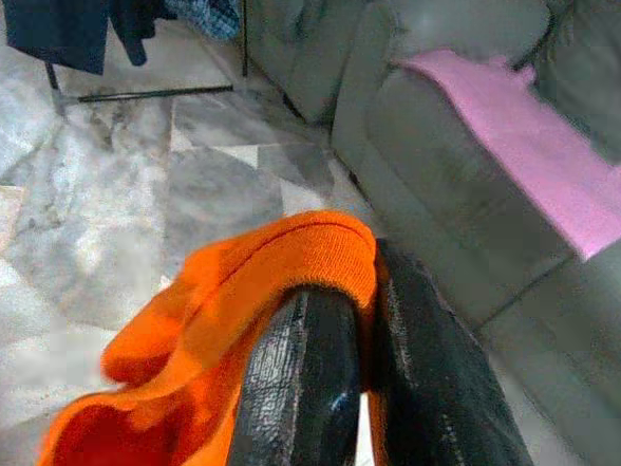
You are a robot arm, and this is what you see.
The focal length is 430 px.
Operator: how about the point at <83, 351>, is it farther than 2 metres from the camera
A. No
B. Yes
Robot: A
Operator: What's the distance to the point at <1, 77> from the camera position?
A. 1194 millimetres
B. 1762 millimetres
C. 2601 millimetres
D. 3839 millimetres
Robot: A
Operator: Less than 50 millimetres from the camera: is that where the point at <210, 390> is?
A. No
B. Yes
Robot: A
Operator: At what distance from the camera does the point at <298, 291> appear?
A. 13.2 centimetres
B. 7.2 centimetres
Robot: B
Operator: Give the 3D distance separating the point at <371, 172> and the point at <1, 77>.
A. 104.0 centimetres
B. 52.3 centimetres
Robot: A
